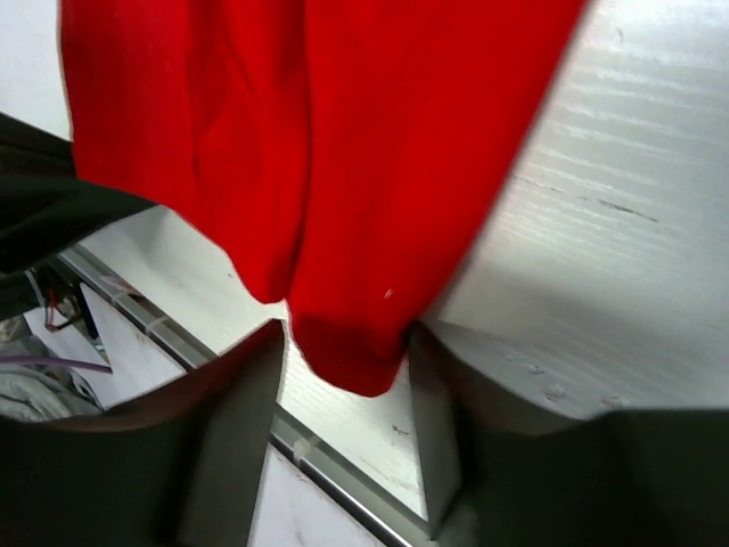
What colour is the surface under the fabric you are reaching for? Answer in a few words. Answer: White or pale grey
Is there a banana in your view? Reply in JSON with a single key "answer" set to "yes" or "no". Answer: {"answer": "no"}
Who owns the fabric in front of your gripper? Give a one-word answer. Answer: Unknown
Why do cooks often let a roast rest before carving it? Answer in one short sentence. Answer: Resting helps the meat keep its juices when it is cut.
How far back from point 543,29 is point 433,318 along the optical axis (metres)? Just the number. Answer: 0.054
